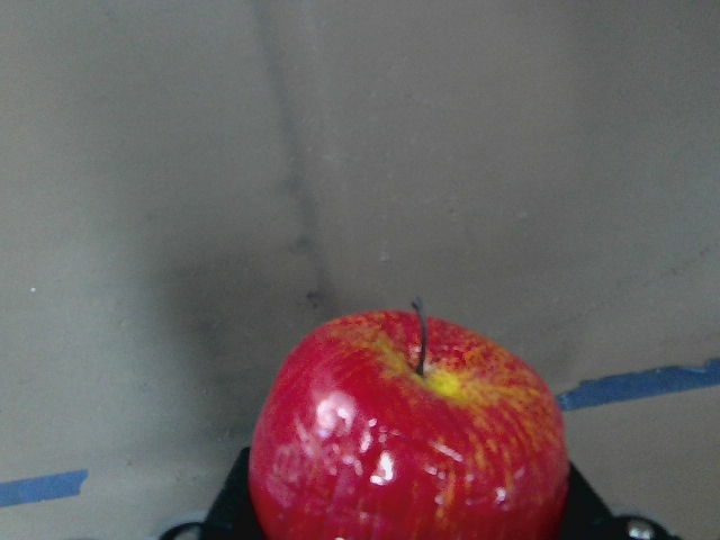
[INFO] Distance (the surface at <654, 245>, the surface at <523, 425>): 8.3 cm
[INFO] the surface at <192, 494> to the surface at <219, 149> straight line: 12.8 cm
[INFO] the surface at <192, 494> camera distance: 19.6 cm
[INFO] estimated depth of the surface at <523, 425>: 12.3 cm
